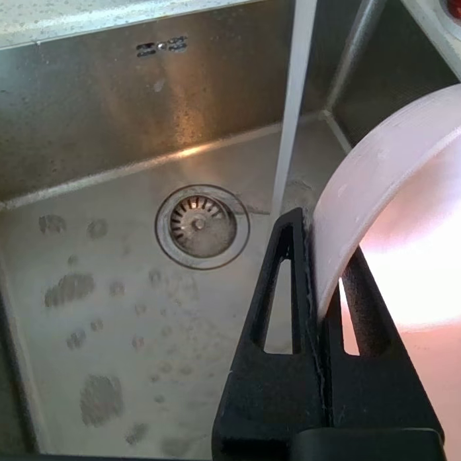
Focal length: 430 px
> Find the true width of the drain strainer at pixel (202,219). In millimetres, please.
That'd be about 113 mm.
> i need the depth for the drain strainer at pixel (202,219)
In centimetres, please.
About 53.3 cm from the camera.
